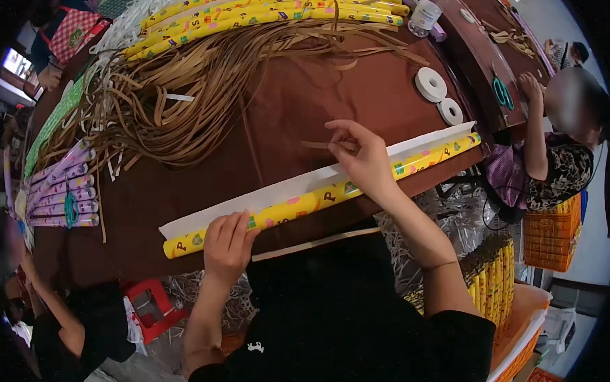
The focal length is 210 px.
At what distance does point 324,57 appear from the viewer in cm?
36.6

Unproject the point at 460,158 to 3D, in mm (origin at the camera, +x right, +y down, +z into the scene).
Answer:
(344, -72, 367)

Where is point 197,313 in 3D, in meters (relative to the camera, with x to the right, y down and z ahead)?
(-0.186, 0.213, 0.284)

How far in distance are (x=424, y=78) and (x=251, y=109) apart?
1.255 ft

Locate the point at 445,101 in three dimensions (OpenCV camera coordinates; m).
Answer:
(0.325, -0.207, 0.373)

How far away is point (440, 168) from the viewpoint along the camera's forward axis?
36.1 cm

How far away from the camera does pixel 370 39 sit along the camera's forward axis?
0.371m

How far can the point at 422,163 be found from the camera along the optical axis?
343 millimetres

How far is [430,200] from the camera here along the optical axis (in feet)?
3.640

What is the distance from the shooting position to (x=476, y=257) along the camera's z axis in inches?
26.05

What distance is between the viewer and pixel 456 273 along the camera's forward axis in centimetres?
24.6

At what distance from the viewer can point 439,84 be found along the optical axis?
36.7cm

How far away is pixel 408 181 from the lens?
0.352m
